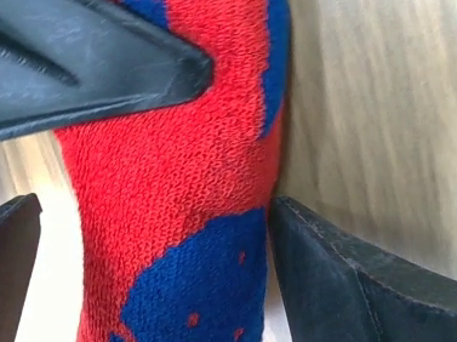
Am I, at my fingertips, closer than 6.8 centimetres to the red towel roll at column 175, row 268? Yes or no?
yes

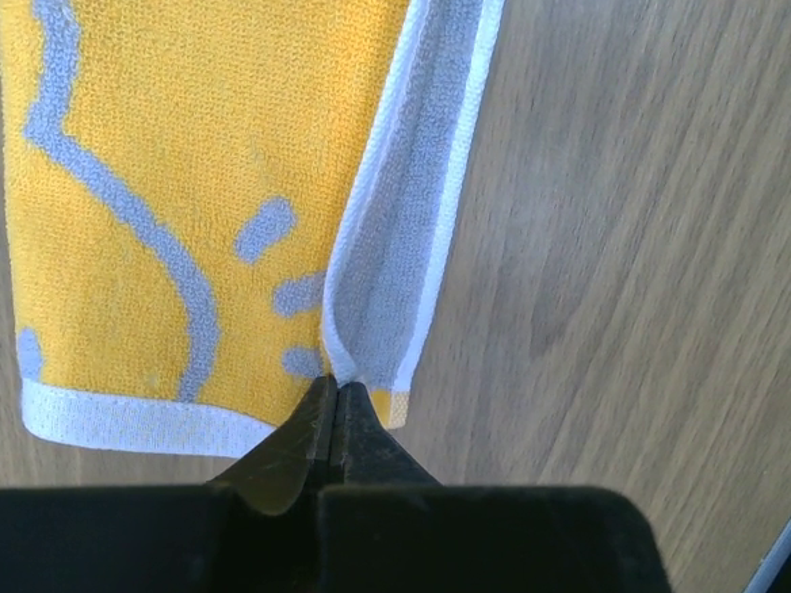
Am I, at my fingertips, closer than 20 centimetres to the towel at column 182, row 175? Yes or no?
yes

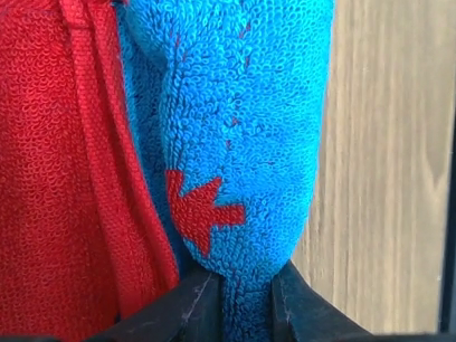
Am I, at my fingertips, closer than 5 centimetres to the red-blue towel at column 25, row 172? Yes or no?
no

